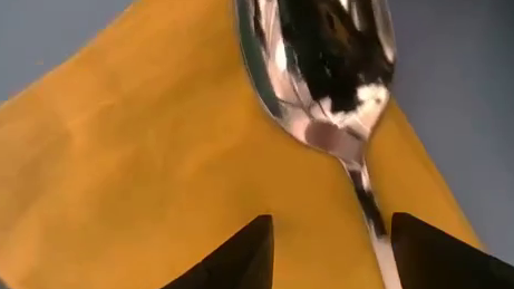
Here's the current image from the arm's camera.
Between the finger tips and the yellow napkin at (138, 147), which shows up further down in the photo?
The finger tips
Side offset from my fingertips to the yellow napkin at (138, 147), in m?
0.057 metres left
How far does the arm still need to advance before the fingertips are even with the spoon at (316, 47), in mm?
Approx. 5 millimetres
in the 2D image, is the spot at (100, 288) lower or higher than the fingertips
Lower
